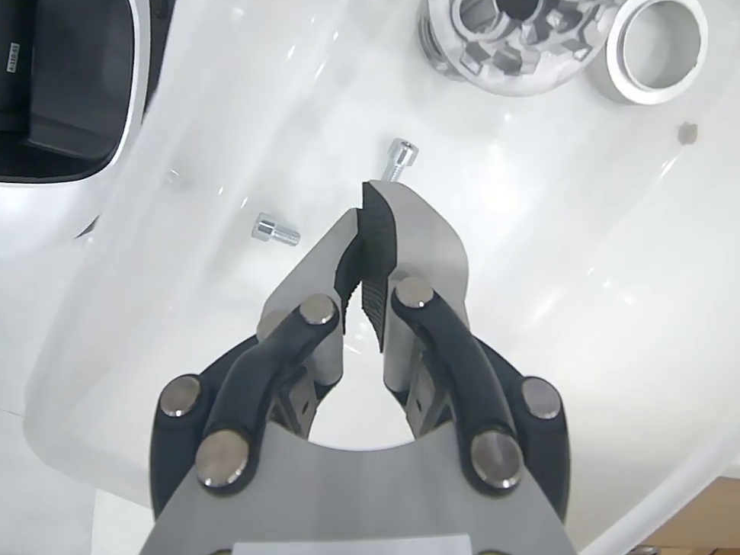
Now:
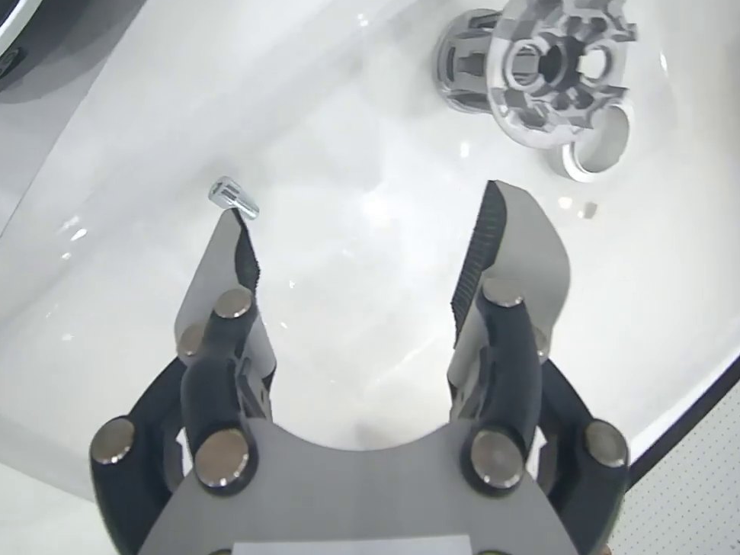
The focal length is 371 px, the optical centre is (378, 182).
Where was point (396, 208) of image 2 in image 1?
[438, 197]
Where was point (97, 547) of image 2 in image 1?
out of view
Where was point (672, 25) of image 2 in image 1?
out of view
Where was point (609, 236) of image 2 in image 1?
[729, 156]
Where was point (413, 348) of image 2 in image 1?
[515, 337]
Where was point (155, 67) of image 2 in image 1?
[180, 140]
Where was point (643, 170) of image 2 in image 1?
out of view
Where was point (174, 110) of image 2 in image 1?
[206, 170]
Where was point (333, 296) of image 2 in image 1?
hidden
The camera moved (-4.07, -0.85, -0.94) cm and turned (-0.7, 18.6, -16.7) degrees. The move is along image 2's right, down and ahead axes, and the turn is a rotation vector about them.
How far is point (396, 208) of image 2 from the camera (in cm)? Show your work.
Same point in image 1: (438, 197)
Lens distortion: small
Corrected for the turn = (438, 197) rotated by (0.7, -18.6, 16.7) degrees = (312, 192)
Shift in x = 312 − 396 = -84 px
Pixels from centre = 312 − 378 = -66 px
Depth = (focal length × move right − pixels from centre × move ahead) ÷ shift = (371 × (-4.07) − (-66) × (-0.94)) ÷ (-84) = (-1509.97 − 62.04) ÷ (-84) = -1572.01 ÷ (-84) = 18.7 cm
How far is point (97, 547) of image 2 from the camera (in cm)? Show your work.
Same point in image 1: out of view, so can't triangulate
Depth by eye ≈ 22.4 cm
